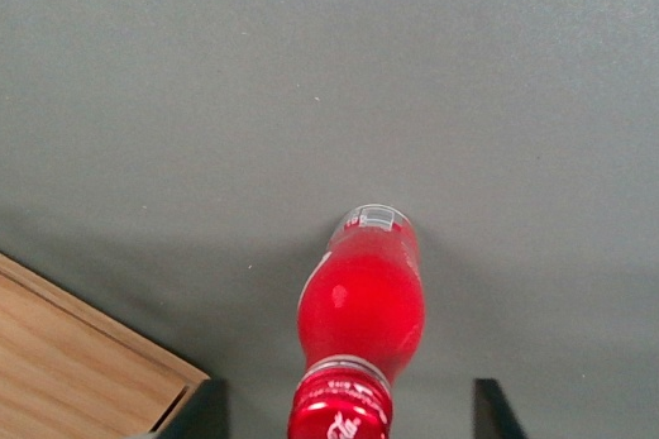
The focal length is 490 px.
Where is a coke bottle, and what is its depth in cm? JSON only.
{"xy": [362, 308], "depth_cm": 17.3}
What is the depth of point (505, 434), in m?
0.108
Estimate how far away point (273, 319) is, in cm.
31.5
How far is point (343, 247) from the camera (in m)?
0.214
